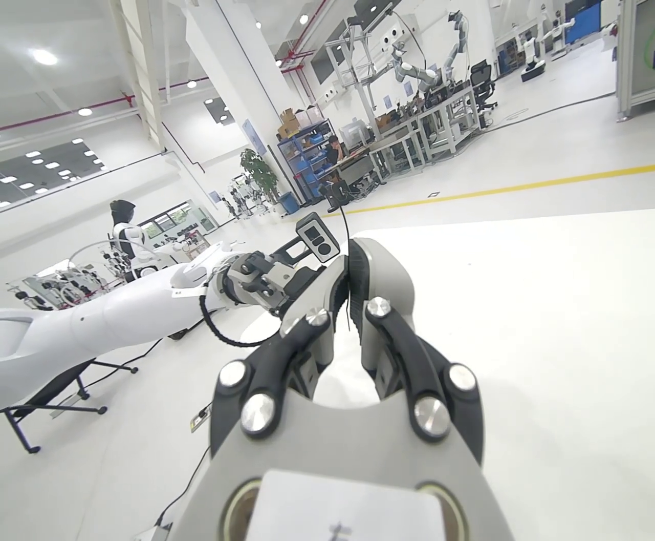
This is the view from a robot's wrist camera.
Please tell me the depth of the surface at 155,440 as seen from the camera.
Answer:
That's 1.44 meters.
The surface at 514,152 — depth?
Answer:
Somewhere near 2.70 meters.
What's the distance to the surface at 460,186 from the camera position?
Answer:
2.60 meters, roughly.
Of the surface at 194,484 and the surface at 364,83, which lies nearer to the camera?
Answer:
Looks like the surface at 194,484.
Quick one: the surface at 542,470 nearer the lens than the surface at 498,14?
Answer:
Yes.
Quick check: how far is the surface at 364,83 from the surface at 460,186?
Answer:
Close to 2.88 meters.
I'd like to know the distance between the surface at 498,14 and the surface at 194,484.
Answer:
Best guess: 9.29 meters.
